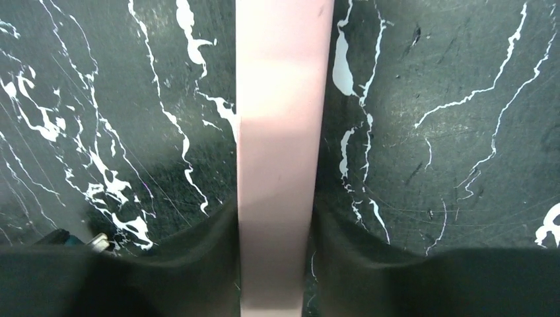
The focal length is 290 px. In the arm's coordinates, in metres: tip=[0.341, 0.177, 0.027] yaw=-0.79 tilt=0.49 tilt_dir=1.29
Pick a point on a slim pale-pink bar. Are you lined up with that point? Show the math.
Slim pale-pink bar: pixel (280, 99)
Going straight down, the gripper lands at: (276, 198)
Gap right in the picture: about 0.010 m
Gap up in the picture: about 0.059 m
Picture right, in the arm's axes = (cos(yaw), sin(yaw)) = (cos(-0.79), sin(-0.79)) = (0.704, -0.710)
Picture up, in the arm's axes = (-sin(yaw), cos(yaw)) = (0.710, 0.704)
Move = gap right * picture right + gap up * picture up = 0.010 * (0.704, -0.710) + 0.059 * (0.710, 0.704) = (0.049, 0.034) m
Target = tip + move = (0.341, 0.177) + (0.049, 0.034) = (0.390, 0.211) m
Length of the move = sqrt(0.049^2 + 0.034^2) = 0.060 m
Lined up (within 0.02 m)? 0.060 >= 0.02, so no
